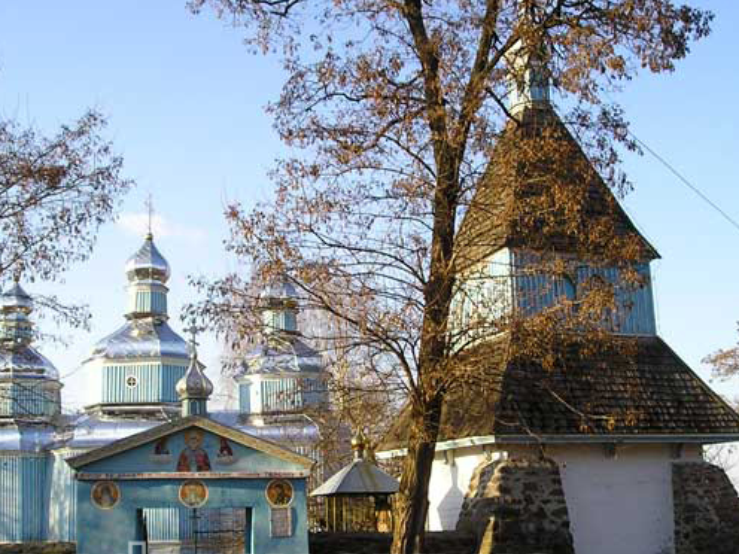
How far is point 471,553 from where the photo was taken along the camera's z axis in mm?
19242

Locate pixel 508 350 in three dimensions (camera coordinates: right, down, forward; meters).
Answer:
(1.92, 1.02, 14.51)

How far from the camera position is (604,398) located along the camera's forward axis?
2116 cm

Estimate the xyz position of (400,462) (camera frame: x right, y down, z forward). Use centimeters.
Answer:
(77, 468, 2649)

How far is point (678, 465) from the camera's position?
21.5 metres

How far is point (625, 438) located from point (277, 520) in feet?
23.2

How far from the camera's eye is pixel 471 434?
65.7 ft

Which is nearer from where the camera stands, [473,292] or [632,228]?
[473,292]

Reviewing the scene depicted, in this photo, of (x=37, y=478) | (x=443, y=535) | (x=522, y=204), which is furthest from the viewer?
(x=37, y=478)

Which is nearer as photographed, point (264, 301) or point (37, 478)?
point (264, 301)

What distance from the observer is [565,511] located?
19699 mm

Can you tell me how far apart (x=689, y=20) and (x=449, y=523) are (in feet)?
37.8

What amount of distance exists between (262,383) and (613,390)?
80.3ft

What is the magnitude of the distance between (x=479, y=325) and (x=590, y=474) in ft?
25.2

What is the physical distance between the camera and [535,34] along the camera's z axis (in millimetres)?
14807

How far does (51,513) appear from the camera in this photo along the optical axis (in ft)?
130

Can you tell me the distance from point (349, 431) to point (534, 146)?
21040 millimetres

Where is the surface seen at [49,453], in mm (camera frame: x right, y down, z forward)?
(-12303, 6795, 40183)

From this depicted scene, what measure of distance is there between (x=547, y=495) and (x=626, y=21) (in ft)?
29.8

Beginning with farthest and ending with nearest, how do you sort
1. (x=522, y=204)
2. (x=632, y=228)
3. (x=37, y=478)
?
(x=37, y=478)
(x=632, y=228)
(x=522, y=204)

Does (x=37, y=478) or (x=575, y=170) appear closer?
(x=575, y=170)

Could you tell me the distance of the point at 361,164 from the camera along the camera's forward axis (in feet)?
49.0

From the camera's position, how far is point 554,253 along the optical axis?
15627 millimetres
